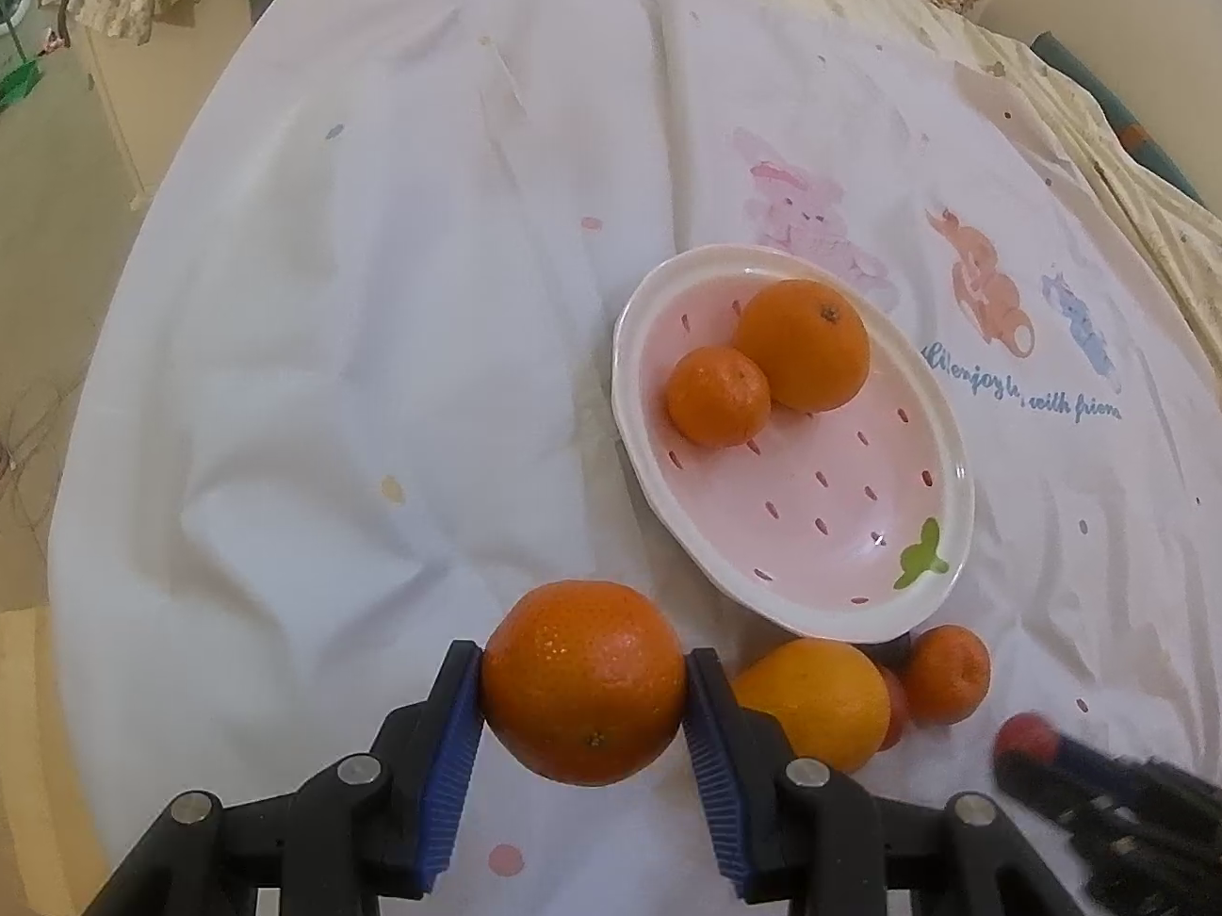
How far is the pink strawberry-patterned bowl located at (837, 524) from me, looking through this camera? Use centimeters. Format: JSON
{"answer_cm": 25.1}

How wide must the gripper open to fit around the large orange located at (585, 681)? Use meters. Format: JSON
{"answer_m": 0.039}

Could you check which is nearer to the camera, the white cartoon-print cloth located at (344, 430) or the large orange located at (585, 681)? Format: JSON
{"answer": "large orange"}

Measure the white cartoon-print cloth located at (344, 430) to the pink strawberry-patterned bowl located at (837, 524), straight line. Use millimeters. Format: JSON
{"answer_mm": 212}

